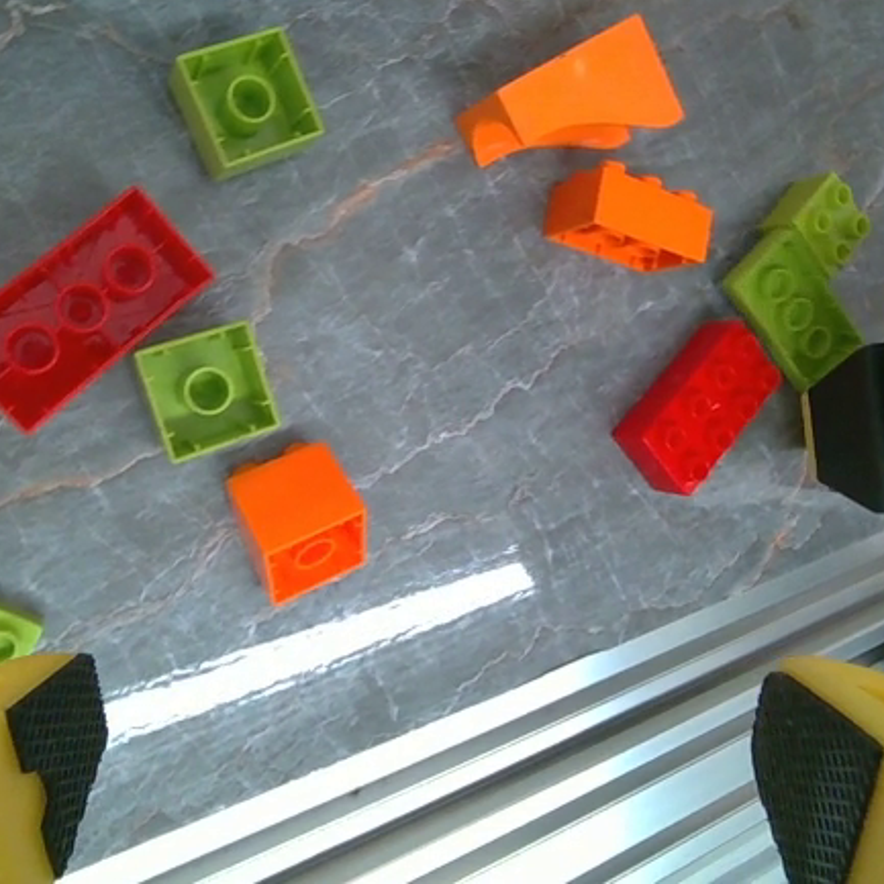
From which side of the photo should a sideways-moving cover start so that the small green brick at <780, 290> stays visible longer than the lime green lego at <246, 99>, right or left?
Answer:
left
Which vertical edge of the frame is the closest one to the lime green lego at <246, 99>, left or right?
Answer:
left
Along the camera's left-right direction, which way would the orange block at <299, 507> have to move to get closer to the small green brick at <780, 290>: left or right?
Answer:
right
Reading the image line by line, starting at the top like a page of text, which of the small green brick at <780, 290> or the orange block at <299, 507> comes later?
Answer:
the orange block
